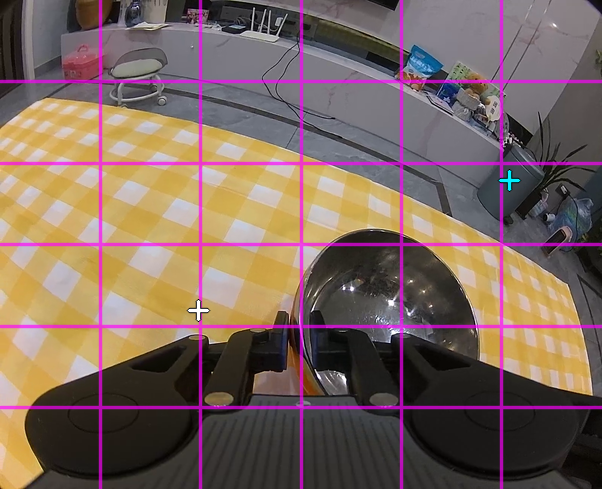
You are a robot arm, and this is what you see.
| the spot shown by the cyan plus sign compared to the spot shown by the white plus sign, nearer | The spot shown by the white plus sign. |
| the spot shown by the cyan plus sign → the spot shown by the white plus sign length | 154.8 cm. |
